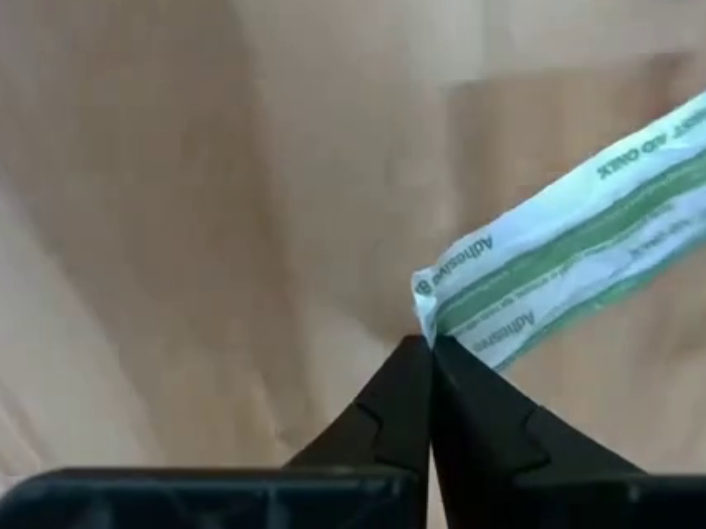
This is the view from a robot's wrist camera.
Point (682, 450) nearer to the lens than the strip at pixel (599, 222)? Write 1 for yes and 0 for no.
0

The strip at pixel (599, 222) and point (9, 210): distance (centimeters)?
around 10.5 cm

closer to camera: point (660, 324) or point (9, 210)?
point (9, 210)

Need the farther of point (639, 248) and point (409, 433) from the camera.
point (639, 248)

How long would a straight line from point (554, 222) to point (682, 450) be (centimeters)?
around 8.5 cm

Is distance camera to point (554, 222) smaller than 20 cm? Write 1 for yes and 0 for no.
1

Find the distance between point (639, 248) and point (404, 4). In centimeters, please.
around 6.7 cm

